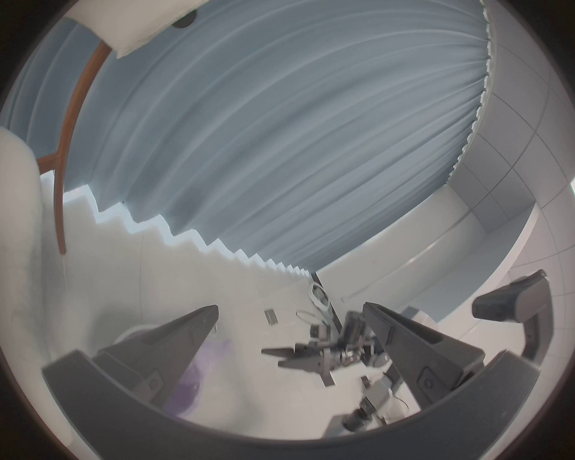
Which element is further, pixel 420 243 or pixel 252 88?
pixel 420 243

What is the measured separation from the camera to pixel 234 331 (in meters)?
0.71

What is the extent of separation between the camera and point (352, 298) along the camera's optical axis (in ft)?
6.88

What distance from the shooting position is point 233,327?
0.72 meters

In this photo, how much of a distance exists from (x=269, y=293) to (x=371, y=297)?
1640mm

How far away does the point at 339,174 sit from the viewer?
0.81 metres

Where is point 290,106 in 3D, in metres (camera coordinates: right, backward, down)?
(0.012, -0.474, -0.452)

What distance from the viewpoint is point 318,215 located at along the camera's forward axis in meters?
1.09

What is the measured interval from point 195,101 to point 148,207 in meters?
0.45

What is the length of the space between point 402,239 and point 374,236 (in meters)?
0.42

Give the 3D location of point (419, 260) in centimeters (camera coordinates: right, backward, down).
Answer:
(190.3, -179.7, 43.8)

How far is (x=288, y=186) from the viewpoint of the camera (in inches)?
28.99

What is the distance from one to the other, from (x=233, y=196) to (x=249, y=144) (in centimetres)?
29.0

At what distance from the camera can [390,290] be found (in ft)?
6.22

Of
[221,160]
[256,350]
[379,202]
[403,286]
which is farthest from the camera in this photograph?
[403,286]

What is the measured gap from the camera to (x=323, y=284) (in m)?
2.36

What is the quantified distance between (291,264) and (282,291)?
0.41 m

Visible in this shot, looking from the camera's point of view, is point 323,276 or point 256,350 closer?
point 256,350

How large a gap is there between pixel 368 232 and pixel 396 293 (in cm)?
101.0

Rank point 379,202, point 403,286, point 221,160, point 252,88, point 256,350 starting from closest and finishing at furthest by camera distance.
point 252,88 < point 221,160 < point 256,350 < point 379,202 < point 403,286

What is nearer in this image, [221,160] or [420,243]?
[221,160]

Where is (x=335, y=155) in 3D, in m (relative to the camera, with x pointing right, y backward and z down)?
(0.230, -0.669, -0.350)

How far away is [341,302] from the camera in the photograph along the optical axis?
214.7cm
